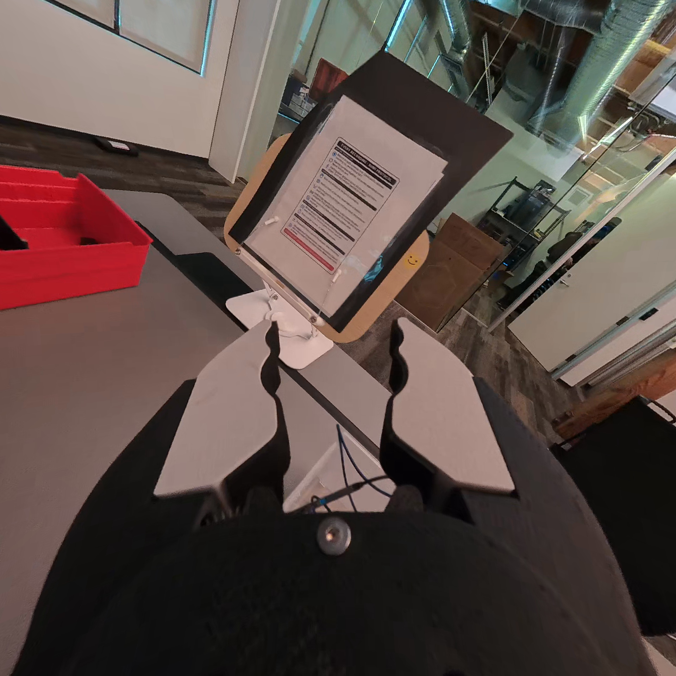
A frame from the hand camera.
(1) How far are the white stand at column 292, row 329 and the red bin at column 73, row 256 from each other? Don't use digits.
Solution: Thirty-eight centimetres
(2) Camera distance of the red bin at column 73, row 256? Don't use digits.
Solution: Forty centimetres
(3) How far from the camera would you say the white stand at column 292, row 329 is? Don't use digits.
Solution: Sixty-four centimetres
(4) Given 200 centimetres, is the surface at column 498, row 358 nearer the camera than that? Write 1 for yes and 0 for no.
Solution: 0
(5) Tell me how far into the scene the surface at column 571, row 231 sits, measured from the camera. Don't use digits.
Solution: Three hundred seventy-nine centimetres
(6) Between the surface at column 660, row 71 and the surface at column 571, row 231, how far is it? Don't use digits.
Solution: One hundred eighty-two centimetres
(7) In this photo, does the surface at column 330, row 23 lie less than 100 centimetres from the point the shot was taken from? Write 1 for yes and 0 for no.
Solution: 0
(8) Is it the surface at column 174, row 256 or the surface at column 660, row 71 that's closer to the camera?
Solution: The surface at column 174, row 256
